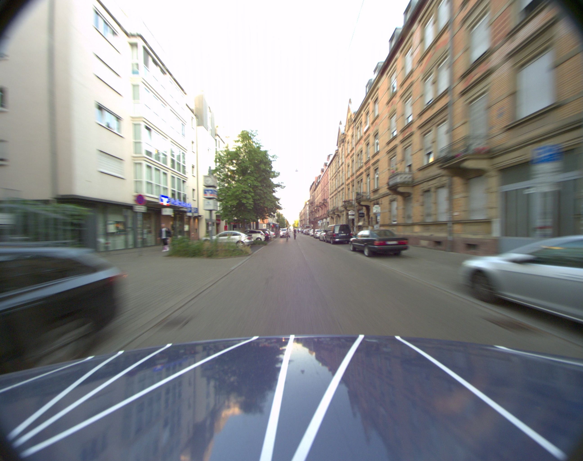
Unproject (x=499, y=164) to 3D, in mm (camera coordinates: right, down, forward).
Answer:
(8514, -2794, 8436)

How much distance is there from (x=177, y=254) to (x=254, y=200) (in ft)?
38.0

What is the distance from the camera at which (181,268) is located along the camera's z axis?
8630mm

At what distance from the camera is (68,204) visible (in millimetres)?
10558

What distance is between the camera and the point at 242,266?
9557mm

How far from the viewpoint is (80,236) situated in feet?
20.1

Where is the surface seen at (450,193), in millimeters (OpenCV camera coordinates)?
(8475, -2098, 10999)

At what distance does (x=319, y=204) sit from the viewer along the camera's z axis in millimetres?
62691

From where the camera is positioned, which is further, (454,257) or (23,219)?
(454,257)

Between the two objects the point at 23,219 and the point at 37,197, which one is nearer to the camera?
the point at 23,219

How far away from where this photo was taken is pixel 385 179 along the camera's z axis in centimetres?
1888

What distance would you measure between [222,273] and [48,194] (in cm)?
1084

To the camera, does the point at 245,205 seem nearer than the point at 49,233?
No

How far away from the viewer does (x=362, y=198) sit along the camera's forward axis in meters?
24.9

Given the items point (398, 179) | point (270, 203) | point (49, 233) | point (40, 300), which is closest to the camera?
point (40, 300)

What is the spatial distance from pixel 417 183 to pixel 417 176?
1.72ft

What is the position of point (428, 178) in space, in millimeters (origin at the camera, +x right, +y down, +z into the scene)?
(8497, -3402, 12801)

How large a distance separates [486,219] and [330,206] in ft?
119

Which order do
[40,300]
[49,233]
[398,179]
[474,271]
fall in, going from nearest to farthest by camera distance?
[40,300], [474,271], [49,233], [398,179]

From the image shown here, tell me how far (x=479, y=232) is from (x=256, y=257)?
1141cm

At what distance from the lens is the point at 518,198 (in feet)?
26.4

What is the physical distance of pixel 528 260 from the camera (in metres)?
3.40

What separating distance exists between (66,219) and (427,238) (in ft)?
54.7
